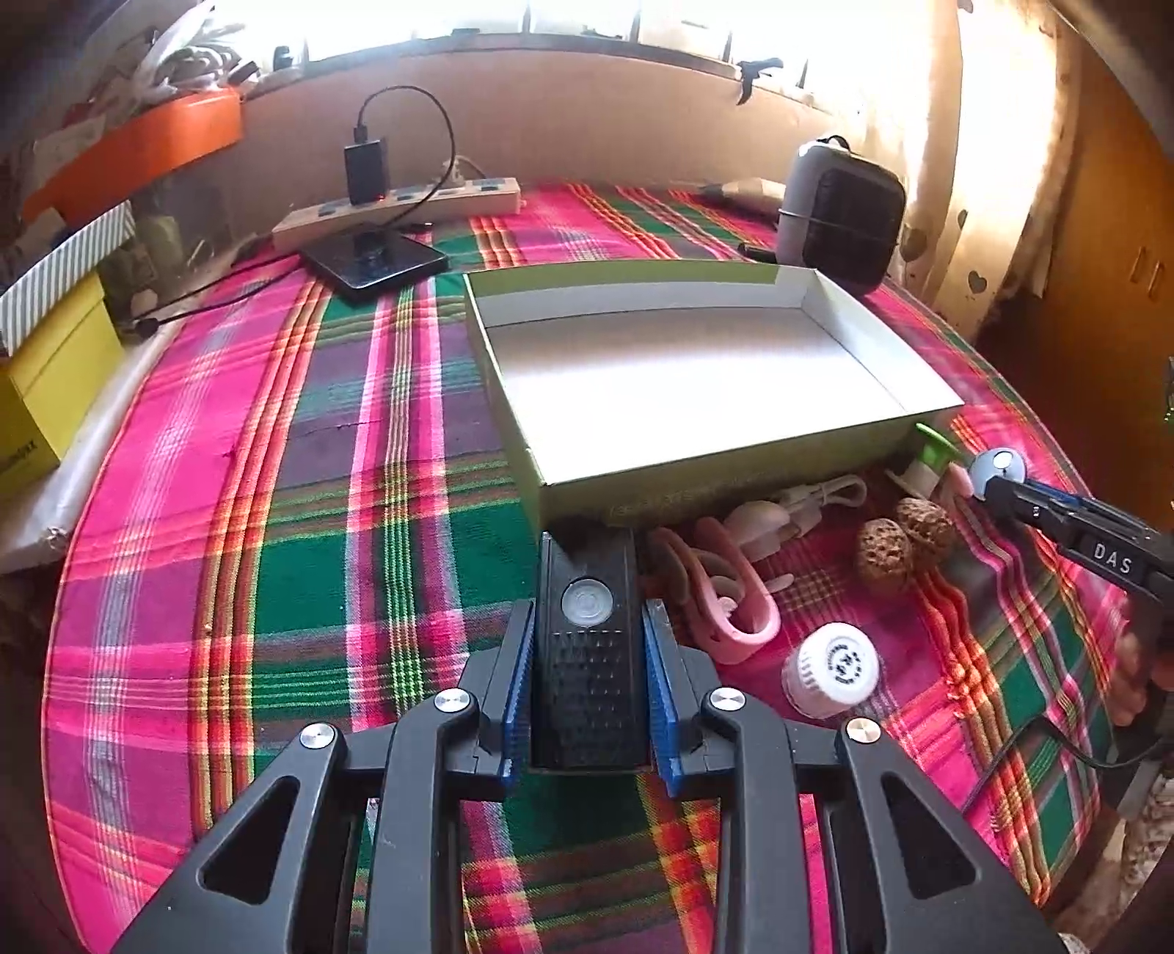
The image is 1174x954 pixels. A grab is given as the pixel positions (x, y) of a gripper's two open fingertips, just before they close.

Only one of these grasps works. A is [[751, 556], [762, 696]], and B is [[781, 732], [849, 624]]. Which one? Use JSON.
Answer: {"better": "B", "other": "slips"}

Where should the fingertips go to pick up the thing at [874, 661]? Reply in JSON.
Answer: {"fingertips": [[788, 613], [852, 742]]}

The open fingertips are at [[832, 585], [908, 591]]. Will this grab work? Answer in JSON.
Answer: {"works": true}

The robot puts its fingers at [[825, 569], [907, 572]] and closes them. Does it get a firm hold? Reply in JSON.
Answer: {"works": true}

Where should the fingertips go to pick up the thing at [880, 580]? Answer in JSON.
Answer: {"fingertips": [[842, 511], [896, 637]]}

